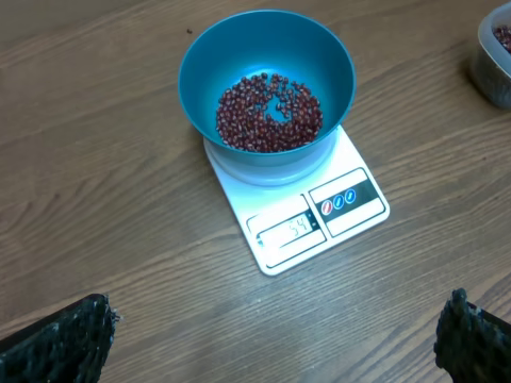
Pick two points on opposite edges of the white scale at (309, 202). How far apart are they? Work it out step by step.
Actual span ≈ 15.1 cm
Edge pixels: (233, 210), (358, 152)
Span in the image = √((358 − 233)² + (210 − 152)²) = 138 px
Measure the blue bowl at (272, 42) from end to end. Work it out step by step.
Actual span ≈ 16.3 cm
Edge pixels: (210, 140), (323, 26)
Span in the image = √((323 − 210)² + (140 − 26)²) = 161 px
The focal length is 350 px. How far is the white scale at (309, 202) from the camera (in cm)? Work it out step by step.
Distance = focal length × actual span ÷ span in the image = 350 × 15.1 ÷ 138 = 38.3 cm
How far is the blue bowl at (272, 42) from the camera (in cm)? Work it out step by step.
Distance = focal length × actual span ÷ span in the image = 350 × 16.3 ÷ 161 = 35.4 cm
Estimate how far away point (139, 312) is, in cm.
34.4
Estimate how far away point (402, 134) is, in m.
0.421
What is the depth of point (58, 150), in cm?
41.1
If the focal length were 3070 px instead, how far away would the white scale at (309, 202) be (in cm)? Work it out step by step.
Distance = focal length × actual span ÷ span in the image = 3070 × 15.1 ÷ 138 = 335.9 cm
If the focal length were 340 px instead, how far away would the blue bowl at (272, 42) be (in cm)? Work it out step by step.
Distance = focal length × actual span ÷ span in the image = 340 × 16.3 ÷ 161 = 34.4 cm
